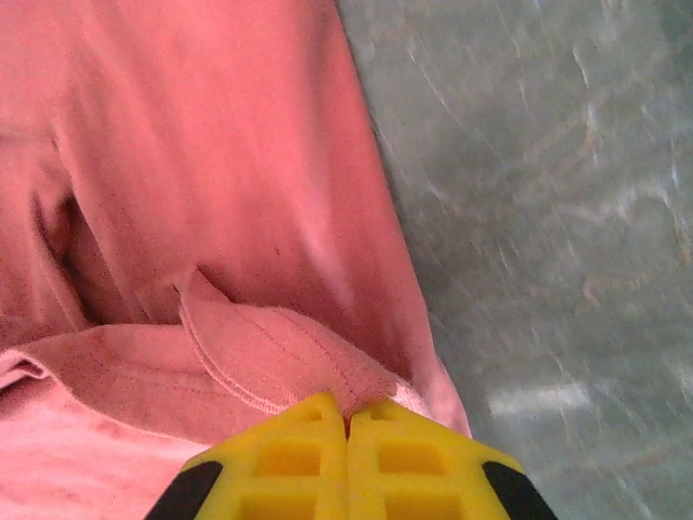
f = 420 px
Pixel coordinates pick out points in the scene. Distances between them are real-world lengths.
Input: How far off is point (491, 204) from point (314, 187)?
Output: About 6.4 cm.
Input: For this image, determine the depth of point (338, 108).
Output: About 15.2 cm.
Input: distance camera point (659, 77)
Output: About 12.8 cm.
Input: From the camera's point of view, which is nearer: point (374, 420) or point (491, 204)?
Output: Point (374, 420).
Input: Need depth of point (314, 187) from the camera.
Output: About 15.8 cm.
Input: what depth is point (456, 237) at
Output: About 15.6 cm.
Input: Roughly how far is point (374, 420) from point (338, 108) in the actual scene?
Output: About 11.2 cm.
